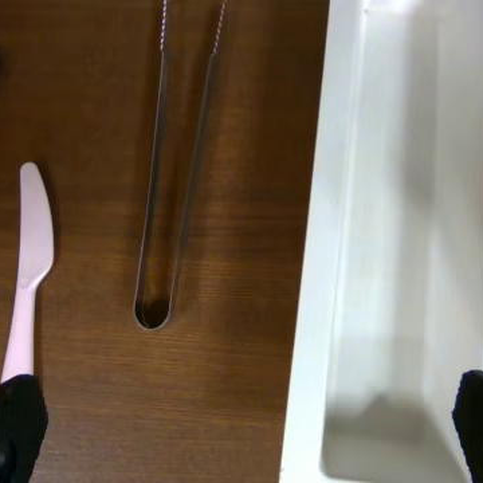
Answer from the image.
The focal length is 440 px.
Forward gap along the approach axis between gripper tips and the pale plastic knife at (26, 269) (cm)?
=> 16.5 centimetres
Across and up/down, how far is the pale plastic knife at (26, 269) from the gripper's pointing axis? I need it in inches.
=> 5.6 inches left, then 2.4 inches down
